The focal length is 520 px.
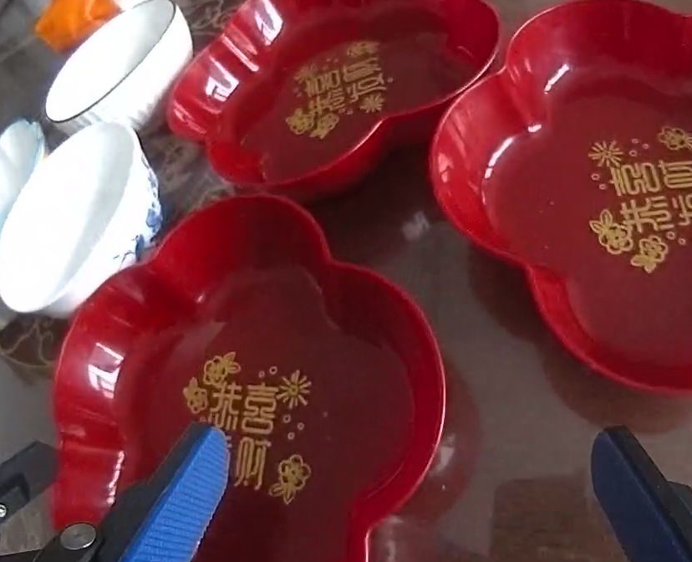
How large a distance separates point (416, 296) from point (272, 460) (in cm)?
8.7

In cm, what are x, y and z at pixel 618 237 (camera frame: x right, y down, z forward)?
(10.3, -1.7, 17.6)

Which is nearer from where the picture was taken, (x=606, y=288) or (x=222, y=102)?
(x=606, y=288)

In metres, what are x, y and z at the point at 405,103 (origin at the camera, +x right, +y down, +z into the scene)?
(0.028, -0.088, 0.243)

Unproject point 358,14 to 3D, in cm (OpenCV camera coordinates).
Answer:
(0.4, -16.1, 28.3)

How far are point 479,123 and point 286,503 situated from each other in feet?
0.542

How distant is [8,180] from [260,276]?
295 mm

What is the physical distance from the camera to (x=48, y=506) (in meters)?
0.234

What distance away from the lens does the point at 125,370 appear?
23.0cm

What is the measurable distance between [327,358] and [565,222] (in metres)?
0.107

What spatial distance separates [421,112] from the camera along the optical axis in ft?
0.635

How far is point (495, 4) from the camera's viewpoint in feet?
0.873

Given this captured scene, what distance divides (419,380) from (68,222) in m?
0.234

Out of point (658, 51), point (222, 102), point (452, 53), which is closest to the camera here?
point (658, 51)

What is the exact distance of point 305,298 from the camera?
0.693 ft

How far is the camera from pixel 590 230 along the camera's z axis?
0.182 metres

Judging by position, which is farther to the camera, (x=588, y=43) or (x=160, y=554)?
(x=588, y=43)

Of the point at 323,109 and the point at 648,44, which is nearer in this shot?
the point at 648,44

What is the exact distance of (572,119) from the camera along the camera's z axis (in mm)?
203

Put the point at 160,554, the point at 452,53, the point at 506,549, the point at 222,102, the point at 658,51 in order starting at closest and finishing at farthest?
the point at 160,554, the point at 506,549, the point at 658,51, the point at 452,53, the point at 222,102

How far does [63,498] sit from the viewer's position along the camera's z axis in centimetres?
18.6

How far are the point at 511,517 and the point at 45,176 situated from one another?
29.5 cm

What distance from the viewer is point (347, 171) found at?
0.674 feet
